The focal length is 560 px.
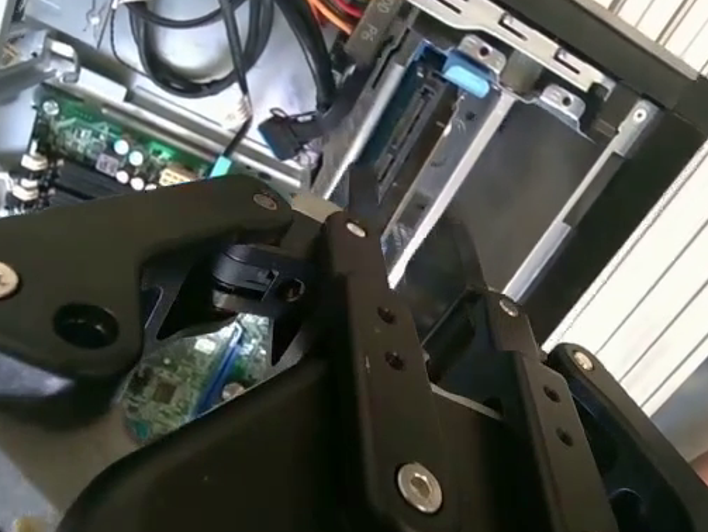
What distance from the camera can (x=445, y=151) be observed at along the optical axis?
8.62 inches

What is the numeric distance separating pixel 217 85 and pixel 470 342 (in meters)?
0.250

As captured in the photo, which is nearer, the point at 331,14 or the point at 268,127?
the point at 331,14

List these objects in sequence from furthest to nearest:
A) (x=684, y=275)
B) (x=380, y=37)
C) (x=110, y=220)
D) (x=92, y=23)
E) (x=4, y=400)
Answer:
(x=684, y=275) → (x=92, y=23) → (x=380, y=37) → (x=110, y=220) → (x=4, y=400)

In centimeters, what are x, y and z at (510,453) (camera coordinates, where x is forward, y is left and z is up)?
(8.6, -2.4, -2.9)

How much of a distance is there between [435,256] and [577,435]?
0.220 feet

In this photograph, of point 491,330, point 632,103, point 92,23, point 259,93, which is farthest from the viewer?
point 259,93

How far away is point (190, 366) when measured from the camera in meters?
0.421

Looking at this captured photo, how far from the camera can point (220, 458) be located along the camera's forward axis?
66 mm

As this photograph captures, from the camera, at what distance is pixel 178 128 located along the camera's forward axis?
34.0 centimetres

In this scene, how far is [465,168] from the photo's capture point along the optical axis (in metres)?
0.206

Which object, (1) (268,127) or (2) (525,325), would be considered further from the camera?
(1) (268,127)

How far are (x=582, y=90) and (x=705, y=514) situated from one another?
14.6 cm

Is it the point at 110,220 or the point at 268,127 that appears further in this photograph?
the point at 268,127

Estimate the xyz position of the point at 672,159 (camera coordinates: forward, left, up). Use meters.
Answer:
(0.188, -0.112, 0.037)

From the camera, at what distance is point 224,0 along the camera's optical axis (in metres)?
0.285

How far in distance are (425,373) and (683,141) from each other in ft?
0.513

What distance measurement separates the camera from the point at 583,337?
45.2 centimetres

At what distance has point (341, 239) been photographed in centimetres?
10.9

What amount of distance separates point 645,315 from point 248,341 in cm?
31.7

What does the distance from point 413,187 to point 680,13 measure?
0.247m

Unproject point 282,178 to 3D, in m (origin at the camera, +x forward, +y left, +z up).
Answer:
(0.358, 0.046, 0.057)

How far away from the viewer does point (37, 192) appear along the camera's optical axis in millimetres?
333
